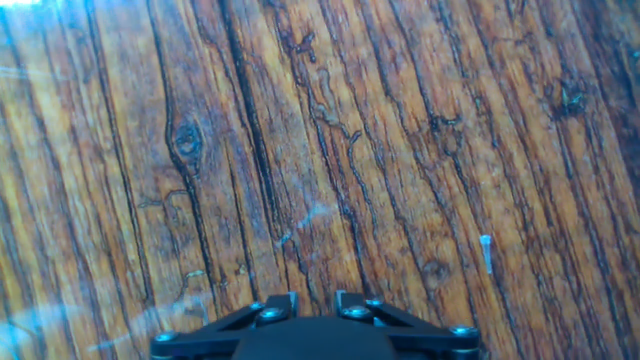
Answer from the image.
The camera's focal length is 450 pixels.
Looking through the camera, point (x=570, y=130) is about 11.2 inches away.
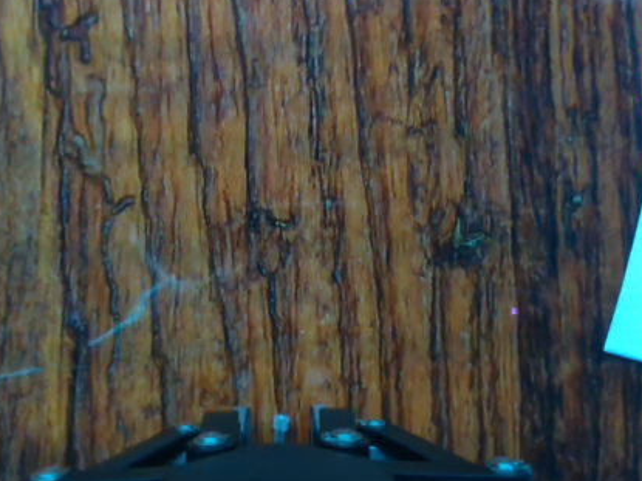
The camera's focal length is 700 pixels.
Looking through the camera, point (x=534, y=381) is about 11.1 inches away.
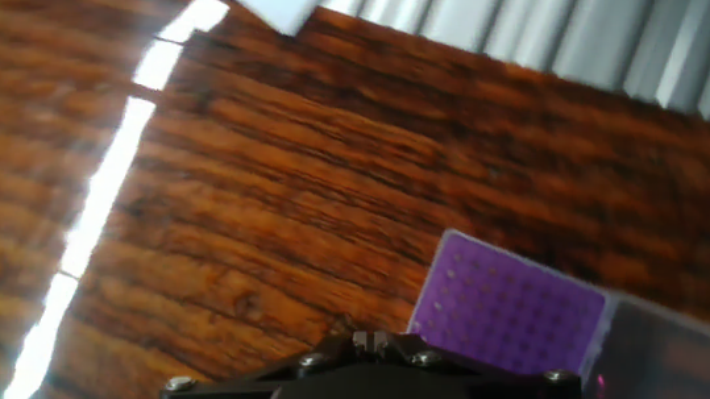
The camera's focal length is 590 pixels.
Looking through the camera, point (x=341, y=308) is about 13.9 inches away.
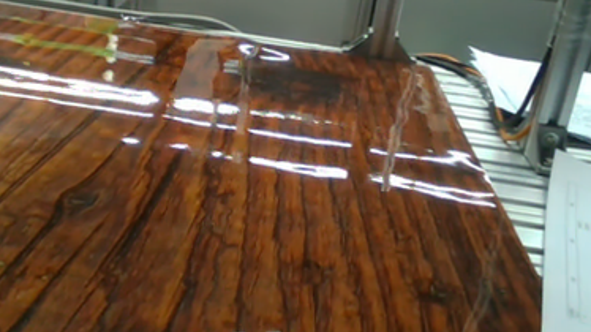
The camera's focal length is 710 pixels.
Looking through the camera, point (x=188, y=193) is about 20.8 inches away.
